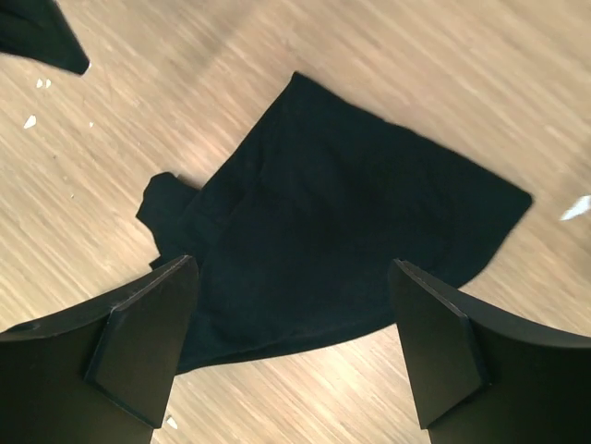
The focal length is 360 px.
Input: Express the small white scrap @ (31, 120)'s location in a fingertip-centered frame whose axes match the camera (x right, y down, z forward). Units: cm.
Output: -27.8, -12.4, 22.9
